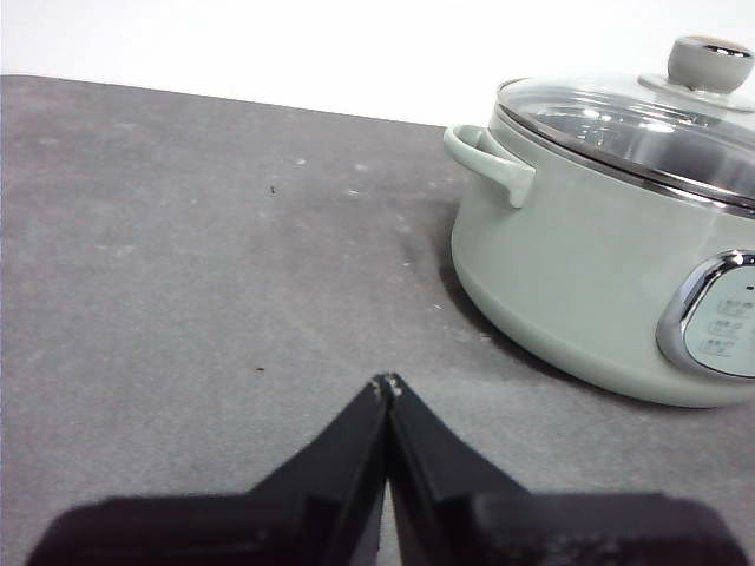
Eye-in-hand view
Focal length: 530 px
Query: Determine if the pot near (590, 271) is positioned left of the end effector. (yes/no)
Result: No.
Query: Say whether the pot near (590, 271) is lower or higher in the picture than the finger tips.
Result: Higher.
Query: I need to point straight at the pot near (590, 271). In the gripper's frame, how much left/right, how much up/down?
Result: Right: 10.9 centimetres and down: 2.3 centimetres.
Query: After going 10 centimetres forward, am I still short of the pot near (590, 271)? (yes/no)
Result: Yes.
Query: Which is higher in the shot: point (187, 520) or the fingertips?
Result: The fingertips.
